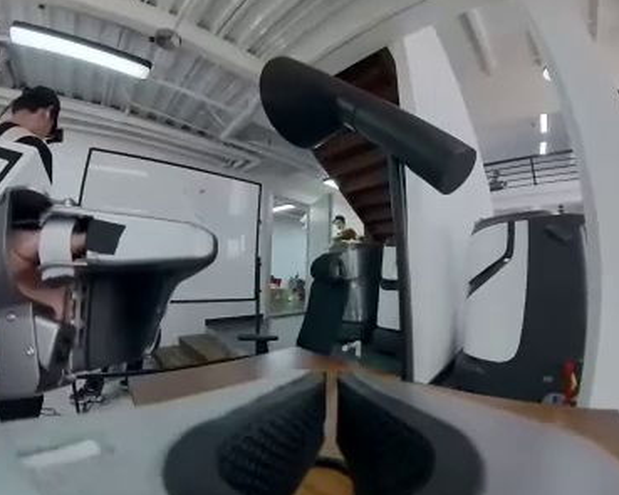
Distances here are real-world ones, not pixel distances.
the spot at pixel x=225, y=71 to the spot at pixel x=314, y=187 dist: 2.55 m.
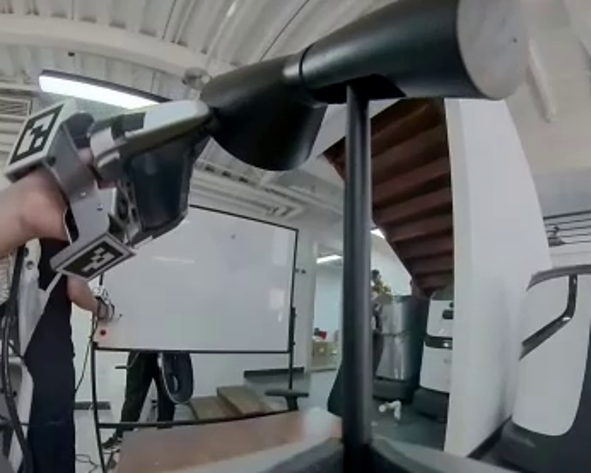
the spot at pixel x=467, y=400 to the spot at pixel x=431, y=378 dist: 0.87 m.
